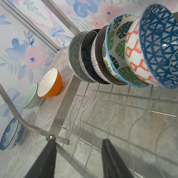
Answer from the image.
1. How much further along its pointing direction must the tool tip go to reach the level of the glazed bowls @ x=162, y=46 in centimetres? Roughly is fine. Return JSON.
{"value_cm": 15}
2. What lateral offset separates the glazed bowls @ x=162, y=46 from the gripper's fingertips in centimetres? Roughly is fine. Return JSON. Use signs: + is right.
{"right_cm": 15}
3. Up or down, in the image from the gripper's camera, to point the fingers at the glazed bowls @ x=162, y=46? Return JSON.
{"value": "up"}
